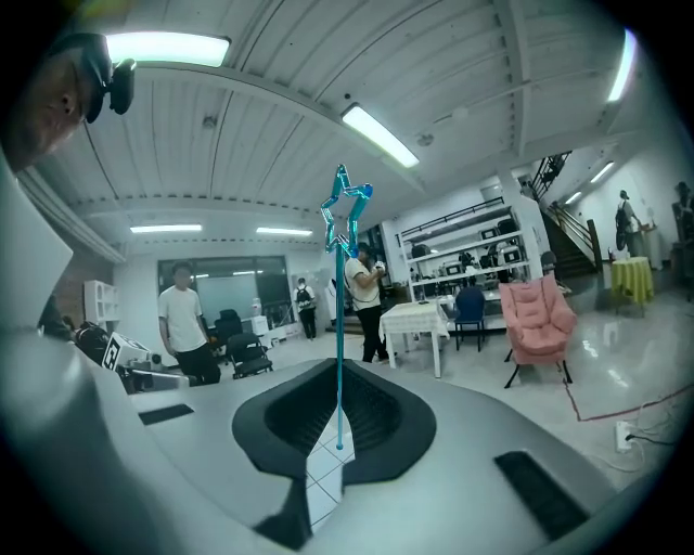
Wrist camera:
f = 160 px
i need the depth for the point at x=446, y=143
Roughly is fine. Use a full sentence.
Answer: In this image, the depth of the point at x=446, y=143 is roughly 177cm.
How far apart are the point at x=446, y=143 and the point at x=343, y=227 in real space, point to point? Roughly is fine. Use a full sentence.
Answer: Between the point at x=446, y=143 and the point at x=343, y=227, the distance is 294cm.
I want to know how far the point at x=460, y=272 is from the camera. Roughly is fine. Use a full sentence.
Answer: In camera coordinates, the point at x=460, y=272 has a depth of 237cm.
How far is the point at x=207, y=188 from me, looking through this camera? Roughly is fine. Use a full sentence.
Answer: The camera sees the point at x=207, y=188 at a depth of 180cm.
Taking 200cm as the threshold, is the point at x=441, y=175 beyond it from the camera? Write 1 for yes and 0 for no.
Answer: 1
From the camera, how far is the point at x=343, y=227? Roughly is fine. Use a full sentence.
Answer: Looking through the camera, the point at x=343, y=227 is about 421cm away.
